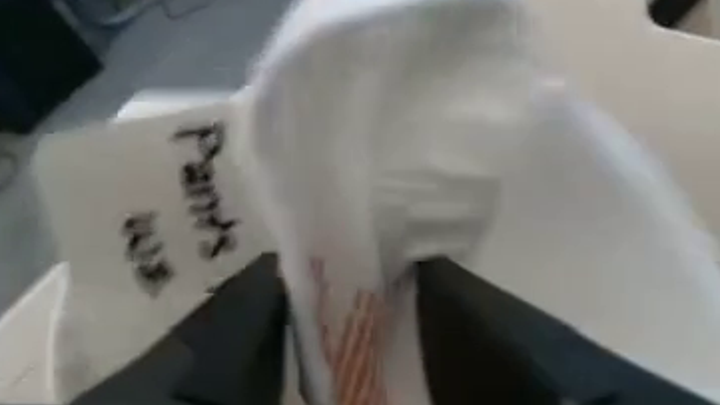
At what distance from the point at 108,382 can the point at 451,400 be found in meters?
0.05

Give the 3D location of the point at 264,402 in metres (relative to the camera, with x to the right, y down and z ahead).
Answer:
(-0.011, 0.023, 0.074)

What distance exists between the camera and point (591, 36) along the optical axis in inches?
13.23

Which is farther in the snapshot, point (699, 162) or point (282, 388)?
point (699, 162)

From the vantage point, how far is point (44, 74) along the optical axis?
2.44 meters

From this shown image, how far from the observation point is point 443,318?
9.2 cm

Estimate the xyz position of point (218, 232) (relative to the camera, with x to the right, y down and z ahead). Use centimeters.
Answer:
(-2.6, 0.5, 11.7)

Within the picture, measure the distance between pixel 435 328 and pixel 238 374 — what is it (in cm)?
3.7

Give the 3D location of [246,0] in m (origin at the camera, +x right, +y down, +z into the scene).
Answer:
(-0.442, -0.779, 2.440)

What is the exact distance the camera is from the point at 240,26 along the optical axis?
2.35 m

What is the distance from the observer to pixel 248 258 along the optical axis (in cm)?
11.6

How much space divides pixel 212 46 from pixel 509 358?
94.45 inches

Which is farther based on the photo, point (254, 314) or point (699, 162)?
point (699, 162)

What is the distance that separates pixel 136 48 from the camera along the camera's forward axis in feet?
8.33

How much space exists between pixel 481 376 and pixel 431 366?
1.9 centimetres

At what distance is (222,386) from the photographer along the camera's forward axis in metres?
0.06

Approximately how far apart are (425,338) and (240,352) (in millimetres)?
38

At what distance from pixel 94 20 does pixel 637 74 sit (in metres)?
2.81

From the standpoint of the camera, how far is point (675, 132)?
341 millimetres

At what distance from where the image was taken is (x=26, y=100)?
2.43m
